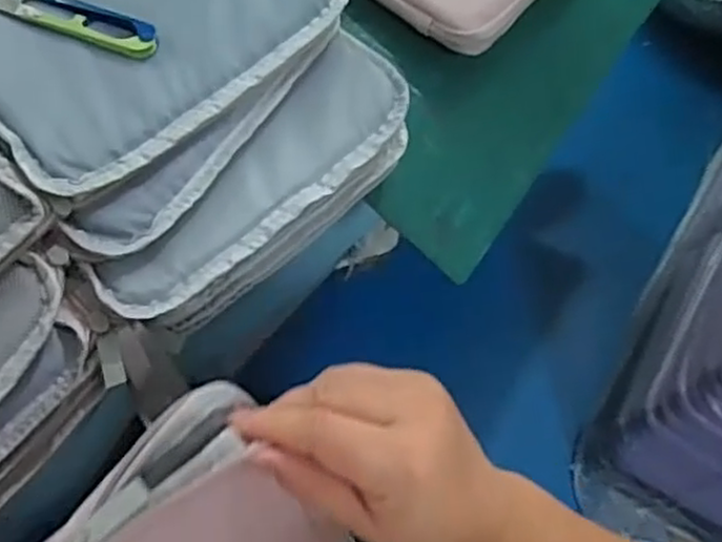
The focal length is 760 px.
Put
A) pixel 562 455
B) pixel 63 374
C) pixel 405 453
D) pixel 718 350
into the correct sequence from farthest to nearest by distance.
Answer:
1. pixel 562 455
2. pixel 718 350
3. pixel 63 374
4. pixel 405 453

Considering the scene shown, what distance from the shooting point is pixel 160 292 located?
0.382 meters

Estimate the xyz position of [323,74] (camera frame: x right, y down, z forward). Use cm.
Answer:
(-2.3, -12.0, 45.3)

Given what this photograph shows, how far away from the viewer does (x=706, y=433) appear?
97.9 cm

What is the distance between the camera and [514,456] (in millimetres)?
1330

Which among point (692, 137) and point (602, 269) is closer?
point (602, 269)

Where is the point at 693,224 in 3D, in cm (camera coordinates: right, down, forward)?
(54.9, -8.1, 129.1)

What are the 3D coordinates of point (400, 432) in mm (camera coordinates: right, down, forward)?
(16, 66, 321)

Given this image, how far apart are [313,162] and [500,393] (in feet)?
3.275

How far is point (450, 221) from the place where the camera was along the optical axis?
550 mm

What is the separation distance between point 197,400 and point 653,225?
152.5cm

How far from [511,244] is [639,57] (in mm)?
549

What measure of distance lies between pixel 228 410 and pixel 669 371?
0.840 m

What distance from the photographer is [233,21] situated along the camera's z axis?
431 millimetres

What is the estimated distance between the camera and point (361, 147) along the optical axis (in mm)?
432

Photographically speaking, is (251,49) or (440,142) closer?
(251,49)

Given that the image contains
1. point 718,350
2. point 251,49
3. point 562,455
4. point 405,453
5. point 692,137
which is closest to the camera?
point 405,453

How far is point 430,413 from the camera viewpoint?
33.1 cm

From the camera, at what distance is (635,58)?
160.0 cm

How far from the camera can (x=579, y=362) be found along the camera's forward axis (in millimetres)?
1275

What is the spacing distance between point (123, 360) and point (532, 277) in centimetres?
106.1

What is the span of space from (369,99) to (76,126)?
168 millimetres

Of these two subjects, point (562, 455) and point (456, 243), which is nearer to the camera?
point (456, 243)
